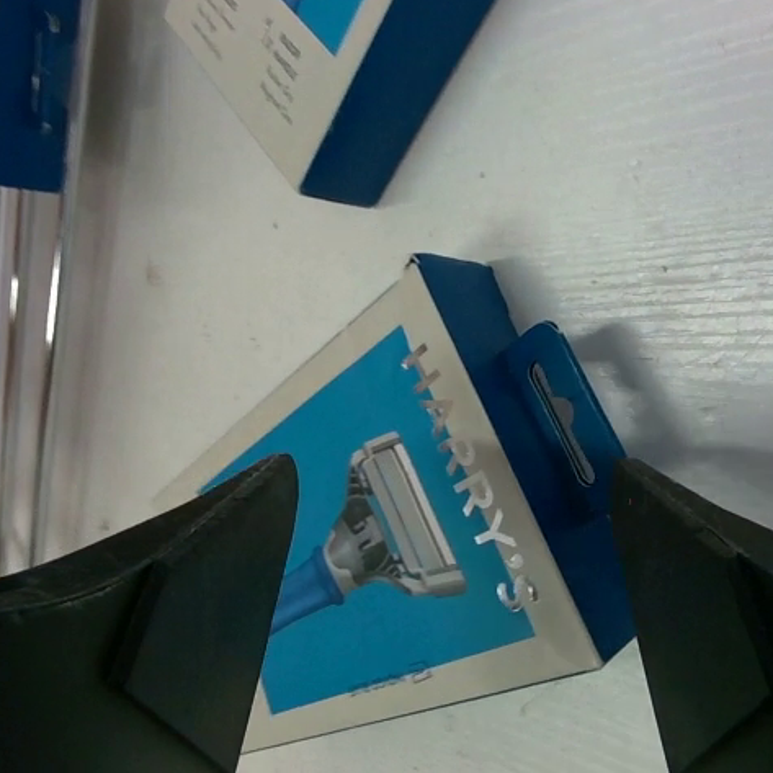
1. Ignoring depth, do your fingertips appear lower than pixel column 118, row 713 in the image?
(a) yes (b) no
(b) no
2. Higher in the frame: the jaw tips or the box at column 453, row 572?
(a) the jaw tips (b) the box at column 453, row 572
(a) the jaw tips
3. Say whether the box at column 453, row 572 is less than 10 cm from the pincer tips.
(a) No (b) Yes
(b) Yes
